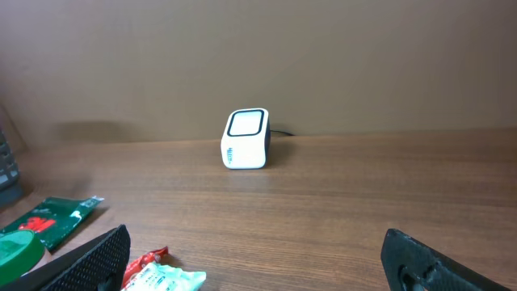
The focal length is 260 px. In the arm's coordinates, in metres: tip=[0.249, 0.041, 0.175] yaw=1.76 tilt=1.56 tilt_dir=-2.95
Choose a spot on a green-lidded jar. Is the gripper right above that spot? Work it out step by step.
Green-lidded jar: pixel (24, 253)
Where the gripper would land: below the picture
Offset right in the picture ≈ -0.267 m
Offset up in the picture ≈ 0.131 m
Picture right, in the arm's axes = (cos(yaw), sin(yaw)) = (cos(1.76), sin(1.76)) = (-0.188, 0.982)
Picture up, in the arm's axes = (-sin(yaw), cos(yaw)) = (-0.982, -0.188)
Move = offset right × picture right + offset up × picture up = -0.267 × (-0.188, 0.982) + 0.131 × (-0.982, -0.188) = (-0.078, -0.287) m
Goal = tip + move = (0.249, 0.041) + (-0.078, -0.287) = (0.171, -0.246) m
Length of the move = √((-0.078)² + (-0.287)²) = 0.297 m
Lined up (within 0.02 m)? 0.297 ≥ 0.02, so no
